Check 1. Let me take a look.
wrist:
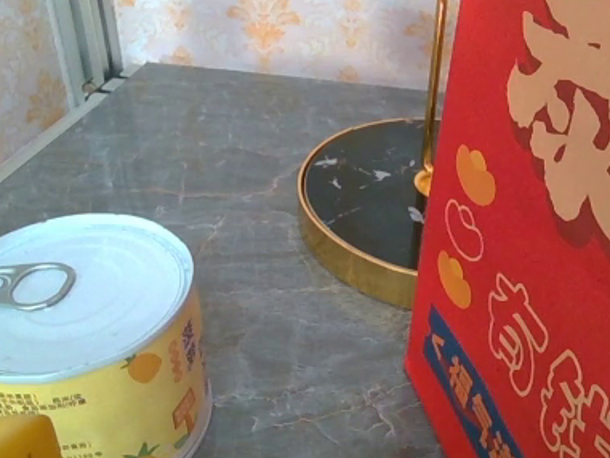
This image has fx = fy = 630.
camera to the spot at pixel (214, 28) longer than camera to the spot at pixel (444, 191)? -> Yes.
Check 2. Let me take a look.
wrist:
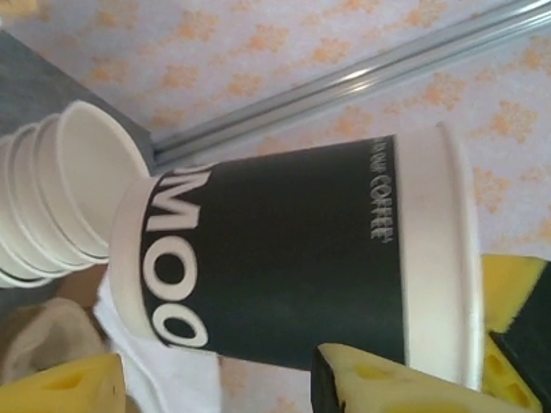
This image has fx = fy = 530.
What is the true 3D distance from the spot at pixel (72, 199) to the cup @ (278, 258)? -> 0.137m.
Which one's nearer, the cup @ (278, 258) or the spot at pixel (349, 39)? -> The cup @ (278, 258).
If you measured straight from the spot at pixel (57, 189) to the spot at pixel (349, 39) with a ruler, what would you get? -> 0.524m.
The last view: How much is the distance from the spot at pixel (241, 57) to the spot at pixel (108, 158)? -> 0.407m.
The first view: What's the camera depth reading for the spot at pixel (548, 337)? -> 0.146m.
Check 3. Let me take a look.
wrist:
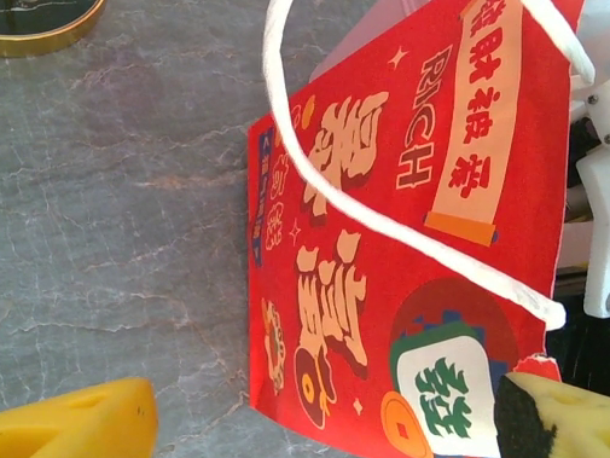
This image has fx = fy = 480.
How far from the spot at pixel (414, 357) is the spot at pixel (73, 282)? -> 0.234m.
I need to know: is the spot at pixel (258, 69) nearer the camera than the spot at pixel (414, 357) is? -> No.
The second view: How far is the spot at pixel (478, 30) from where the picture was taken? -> 0.696m.
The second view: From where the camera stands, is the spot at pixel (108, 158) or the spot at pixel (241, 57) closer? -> The spot at pixel (108, 158).
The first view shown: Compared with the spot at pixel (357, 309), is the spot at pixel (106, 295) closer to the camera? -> Yes.
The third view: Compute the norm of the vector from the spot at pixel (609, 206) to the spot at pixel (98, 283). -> 0.287m.
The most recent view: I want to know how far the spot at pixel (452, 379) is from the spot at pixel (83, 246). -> 0.255m.
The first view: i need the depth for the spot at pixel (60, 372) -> 0.170m.
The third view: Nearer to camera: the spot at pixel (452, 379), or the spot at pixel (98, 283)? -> The spot at pixel (452, 379).
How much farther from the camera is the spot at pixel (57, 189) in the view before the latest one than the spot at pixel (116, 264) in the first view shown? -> 0.042m.
